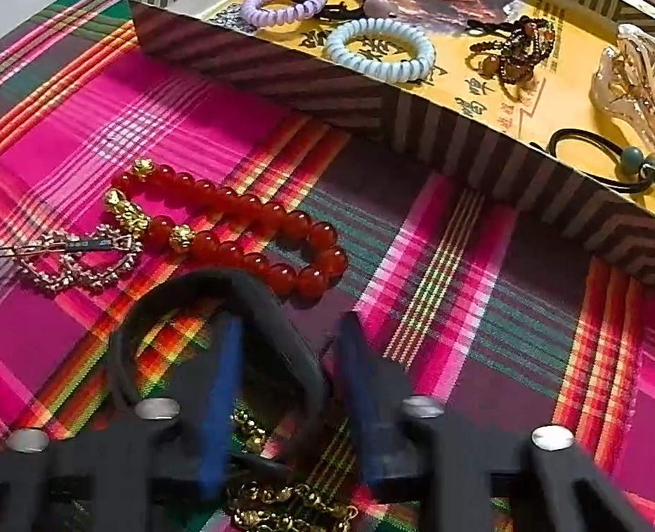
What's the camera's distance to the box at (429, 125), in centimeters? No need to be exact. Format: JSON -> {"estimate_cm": 15}
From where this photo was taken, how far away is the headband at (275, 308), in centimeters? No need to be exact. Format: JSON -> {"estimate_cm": 12}
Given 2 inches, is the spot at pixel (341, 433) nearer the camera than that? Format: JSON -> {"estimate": false}
